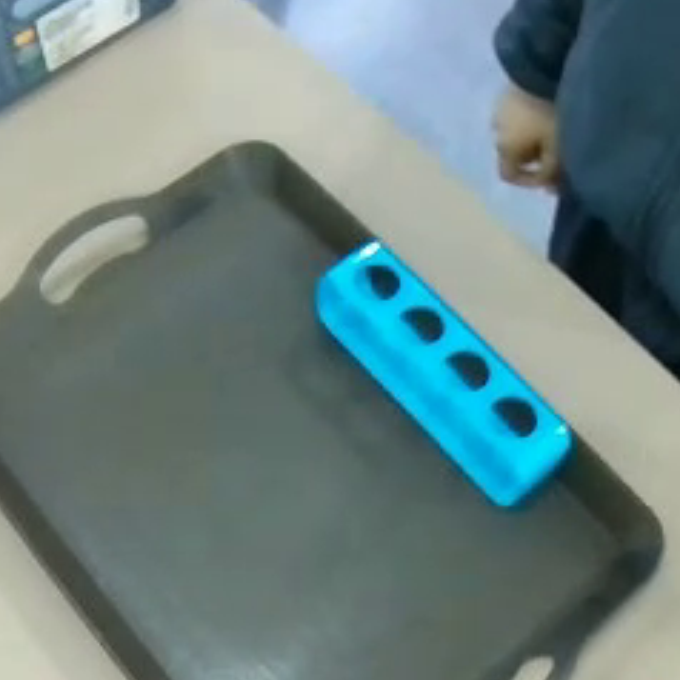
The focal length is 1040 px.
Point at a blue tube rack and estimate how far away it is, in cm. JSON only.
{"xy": [438, 378], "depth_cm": 57.7}
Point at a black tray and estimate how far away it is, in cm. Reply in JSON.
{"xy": [247, 587], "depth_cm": 58.9}
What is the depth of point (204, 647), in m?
0.57
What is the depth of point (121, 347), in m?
0.65
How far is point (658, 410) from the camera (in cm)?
63.1
